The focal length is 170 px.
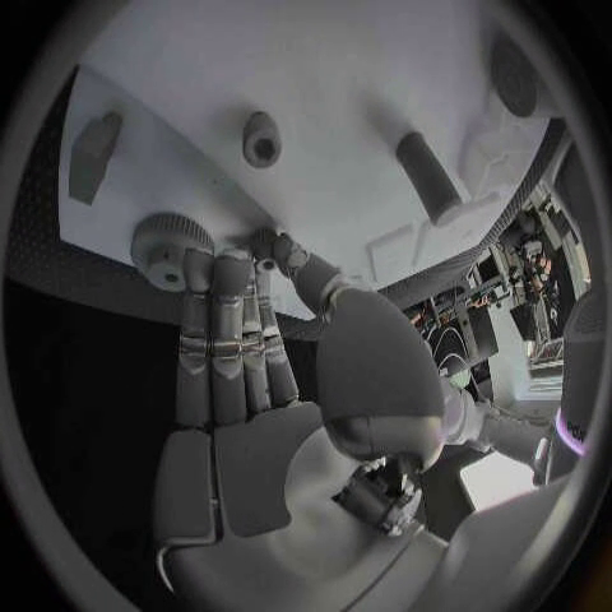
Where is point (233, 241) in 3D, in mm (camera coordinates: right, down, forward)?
(-50, -38, 119)

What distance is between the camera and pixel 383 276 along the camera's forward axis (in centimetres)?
24.1

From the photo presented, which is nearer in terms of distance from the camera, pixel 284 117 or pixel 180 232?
pixel 284 117

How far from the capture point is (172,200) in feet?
0.24

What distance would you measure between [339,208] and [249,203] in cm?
5.7

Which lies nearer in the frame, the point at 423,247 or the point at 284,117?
the point at 284,117

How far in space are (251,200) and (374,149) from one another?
0.07m

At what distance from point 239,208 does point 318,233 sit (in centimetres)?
6.0

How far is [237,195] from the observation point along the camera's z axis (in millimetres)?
87

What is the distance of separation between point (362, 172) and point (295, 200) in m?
0.04

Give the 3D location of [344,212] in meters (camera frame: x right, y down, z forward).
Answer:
(0.030, -0.051, 0.108)

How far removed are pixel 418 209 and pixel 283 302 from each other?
0.20m

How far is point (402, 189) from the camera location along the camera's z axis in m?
0.09

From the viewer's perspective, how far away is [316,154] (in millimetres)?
66

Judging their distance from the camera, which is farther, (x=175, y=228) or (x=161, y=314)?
(x=161, y=314)

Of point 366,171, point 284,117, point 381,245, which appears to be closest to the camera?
point 284,117

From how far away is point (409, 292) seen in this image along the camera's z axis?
0.41m

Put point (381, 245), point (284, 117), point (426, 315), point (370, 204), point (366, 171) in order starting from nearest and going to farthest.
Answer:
point (284, 117), point (366, 171), point (370, 204), point (381, 245), point (426, 315)

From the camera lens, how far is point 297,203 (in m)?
0.09

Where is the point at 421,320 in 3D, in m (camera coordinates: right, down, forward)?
(1.113, 0.113, 1.359)

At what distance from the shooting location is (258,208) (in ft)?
0.33

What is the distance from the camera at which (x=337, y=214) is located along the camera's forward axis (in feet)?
0.36

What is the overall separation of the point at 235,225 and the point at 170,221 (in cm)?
4.3
